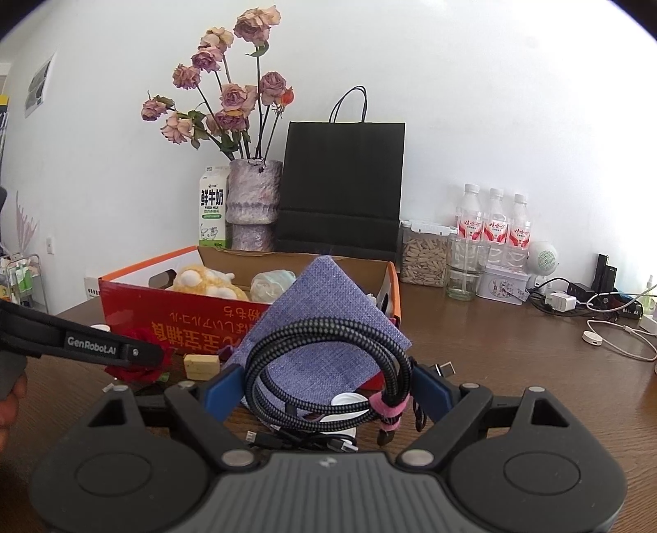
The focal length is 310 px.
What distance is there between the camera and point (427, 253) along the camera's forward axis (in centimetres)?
59.5

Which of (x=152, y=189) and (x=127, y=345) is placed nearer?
(x=127, y=345)

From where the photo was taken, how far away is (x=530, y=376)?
0.938 ft

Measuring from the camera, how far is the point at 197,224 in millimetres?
826

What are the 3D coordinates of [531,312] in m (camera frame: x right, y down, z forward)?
(0.392, 0.032, 0.499)

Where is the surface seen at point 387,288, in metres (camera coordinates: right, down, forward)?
(0.076, -0.011, 0.400)

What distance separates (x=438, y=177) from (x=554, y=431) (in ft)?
2.28

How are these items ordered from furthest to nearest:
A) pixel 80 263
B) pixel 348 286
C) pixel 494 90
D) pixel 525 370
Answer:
pixel 80 263
pixel 494 90
pixel 525 370
pixel 348 286

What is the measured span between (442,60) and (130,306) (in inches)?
32.04

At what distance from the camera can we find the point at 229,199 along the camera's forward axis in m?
0.66

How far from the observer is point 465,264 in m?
0.54

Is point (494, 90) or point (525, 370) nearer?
point (525, 370)

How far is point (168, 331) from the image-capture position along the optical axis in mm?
281

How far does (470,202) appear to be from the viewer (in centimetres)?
60.6

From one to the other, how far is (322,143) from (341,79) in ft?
0.72

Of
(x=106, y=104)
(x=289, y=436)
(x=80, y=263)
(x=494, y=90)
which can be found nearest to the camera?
(x=289, y=436)

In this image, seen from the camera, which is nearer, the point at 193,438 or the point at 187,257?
the point at 193,438

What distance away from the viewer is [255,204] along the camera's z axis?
643 mm

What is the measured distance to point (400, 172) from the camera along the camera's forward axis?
21.60 inches

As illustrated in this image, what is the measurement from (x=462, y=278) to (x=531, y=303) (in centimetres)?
18.6

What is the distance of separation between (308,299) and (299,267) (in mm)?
251

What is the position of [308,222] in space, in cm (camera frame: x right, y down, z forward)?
(-4.4, -15.5, 63.3)

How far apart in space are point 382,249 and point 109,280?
0.49 m
